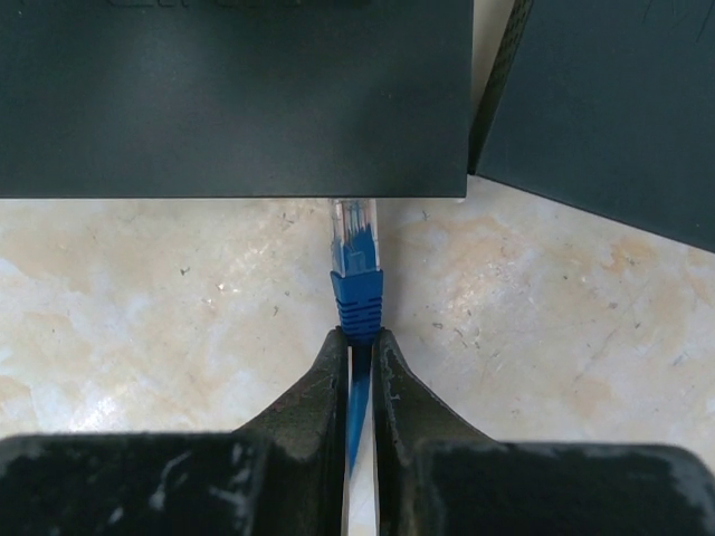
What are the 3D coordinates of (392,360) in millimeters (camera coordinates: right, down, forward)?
(8, 21, 112)

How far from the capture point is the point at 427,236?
14.8 cm

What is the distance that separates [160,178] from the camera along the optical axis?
0.391 ft

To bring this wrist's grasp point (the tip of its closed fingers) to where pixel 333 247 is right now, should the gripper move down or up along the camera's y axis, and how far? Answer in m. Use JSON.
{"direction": "up", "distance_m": 0.027}

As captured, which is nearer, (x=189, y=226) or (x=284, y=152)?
(x=284, y=152)

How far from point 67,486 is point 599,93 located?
4.92 inches

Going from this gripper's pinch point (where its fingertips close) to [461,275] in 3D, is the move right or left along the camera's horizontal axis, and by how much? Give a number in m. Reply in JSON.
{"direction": "right", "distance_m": 0.030}

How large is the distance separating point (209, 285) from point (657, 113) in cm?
13.3

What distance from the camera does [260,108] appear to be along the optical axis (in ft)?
0.37

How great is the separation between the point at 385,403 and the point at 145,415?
111 mm

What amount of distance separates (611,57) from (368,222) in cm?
7.2

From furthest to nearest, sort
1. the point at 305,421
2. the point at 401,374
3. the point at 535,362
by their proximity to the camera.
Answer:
1. the point at 535,362
2. the point at 401,374
3. the point at 305,421

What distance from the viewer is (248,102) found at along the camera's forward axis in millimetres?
114

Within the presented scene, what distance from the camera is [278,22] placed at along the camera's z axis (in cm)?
11.0

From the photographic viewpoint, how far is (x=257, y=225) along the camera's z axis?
0.488 ft

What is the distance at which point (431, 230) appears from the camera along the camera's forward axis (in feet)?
0.48

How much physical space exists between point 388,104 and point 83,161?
75 mm

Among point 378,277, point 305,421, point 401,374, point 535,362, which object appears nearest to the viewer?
point 305,421

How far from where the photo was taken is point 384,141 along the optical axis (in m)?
0.12

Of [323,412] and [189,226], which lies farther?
[189,226]

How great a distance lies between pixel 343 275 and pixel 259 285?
0.03 metres

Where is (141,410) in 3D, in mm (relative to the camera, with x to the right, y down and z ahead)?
(-72, 48, 164)

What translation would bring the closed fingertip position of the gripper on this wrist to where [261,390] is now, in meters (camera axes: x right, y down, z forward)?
(-0.034, 0.019, 0.012)

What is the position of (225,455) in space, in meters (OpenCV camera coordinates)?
(-0.009, 0.013, 0.033)

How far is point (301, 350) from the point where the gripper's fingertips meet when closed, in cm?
2.3

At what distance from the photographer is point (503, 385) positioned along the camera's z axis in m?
0.16

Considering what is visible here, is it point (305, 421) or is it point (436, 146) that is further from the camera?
point (436, 146)
